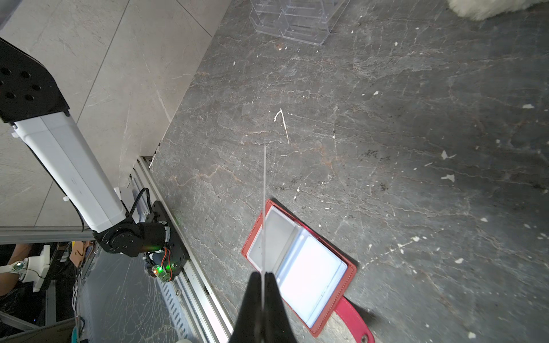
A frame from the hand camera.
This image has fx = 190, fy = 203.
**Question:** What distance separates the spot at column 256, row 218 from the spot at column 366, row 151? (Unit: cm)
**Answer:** 20.3 centimetres

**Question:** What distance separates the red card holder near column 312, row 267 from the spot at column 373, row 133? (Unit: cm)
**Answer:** 19.2 centimetres

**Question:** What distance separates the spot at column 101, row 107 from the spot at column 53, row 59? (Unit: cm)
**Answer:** 12.4 centimetres

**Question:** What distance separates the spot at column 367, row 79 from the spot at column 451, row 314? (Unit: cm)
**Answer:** 27.7 centimetres

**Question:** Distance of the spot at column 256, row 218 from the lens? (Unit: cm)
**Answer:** 34.3 centimetres

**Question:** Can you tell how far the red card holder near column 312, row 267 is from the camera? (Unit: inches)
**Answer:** 10.4 inches

